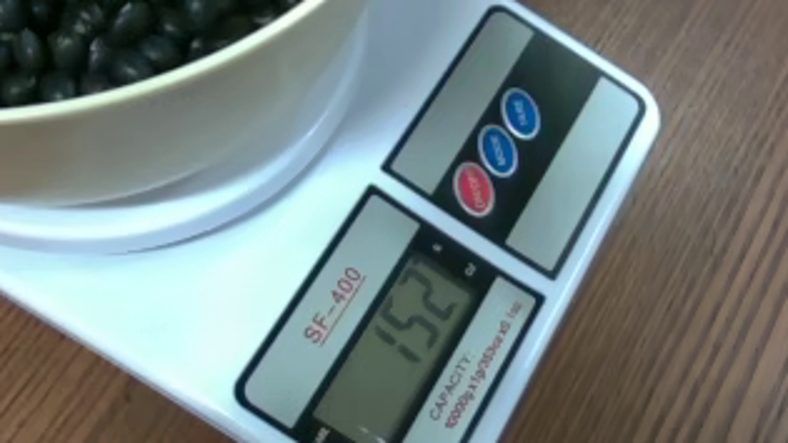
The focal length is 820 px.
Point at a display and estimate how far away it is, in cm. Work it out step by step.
Pixel: (371, 396)
Edge pixels: (349, 437), (445, 273)
Apparent size = √((445 − 349)² + (437 − 273)²) = 190 px
True size ≈ 5.0 cm
Distance from the camera = focal length × true size ÷ apparent size = 820 × 5.0 ÷ 190 = 21.6 cm
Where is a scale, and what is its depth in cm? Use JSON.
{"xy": [331, 289], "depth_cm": 20.8}
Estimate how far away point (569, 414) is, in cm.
22.7
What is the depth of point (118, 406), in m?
0.216
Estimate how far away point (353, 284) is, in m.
0.210
